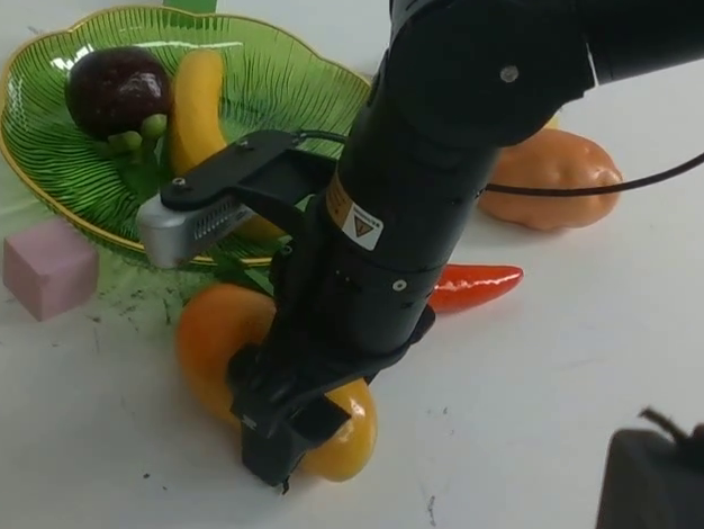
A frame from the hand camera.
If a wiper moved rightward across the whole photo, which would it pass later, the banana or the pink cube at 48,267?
the banana
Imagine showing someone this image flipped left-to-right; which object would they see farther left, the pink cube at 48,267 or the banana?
the banana
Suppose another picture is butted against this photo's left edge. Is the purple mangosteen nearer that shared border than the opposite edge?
yes
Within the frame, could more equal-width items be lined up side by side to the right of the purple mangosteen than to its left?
yes
